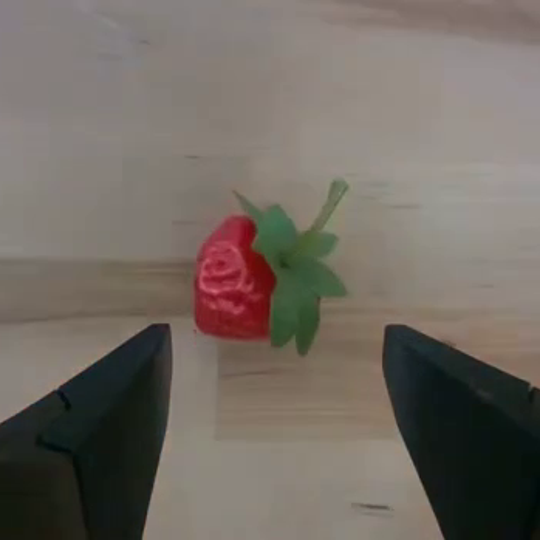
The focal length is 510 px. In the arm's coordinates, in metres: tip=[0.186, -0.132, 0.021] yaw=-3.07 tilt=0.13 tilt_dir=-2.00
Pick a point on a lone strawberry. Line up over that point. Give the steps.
Lone strawberry: at (254, 280)
Going straight down, the gripper lands at: (277, 307)
Offset right in the picture ≈ -0.006 m
Offset up in the picture ≈ 0.007 m
Picture right, in the arm's axes = (cos(yaw), sin(yaw)) = (cos(-3.07), sin(-3.07)) = (-0.997, -0.072)
Picture up, in the arm's axes = (-sin(yaw), cos(yaw)) = (0.072, -0.997)
Move = offset right · picture right + offset up · picture up = -0.006 · (-0.997, -0.072) + 0.007 · (0.072, -0.997) = (0.006, -0.007) m
Goal = tip + move = (0.186, -0.132) + (0.006, -0.007) = (0.192, -0.139) m
Length of the move = √(0.006² + (-0.007)²) = 0.009 m
Lined up already (within 0.02 m)? 0.009 < 0.02, so yes
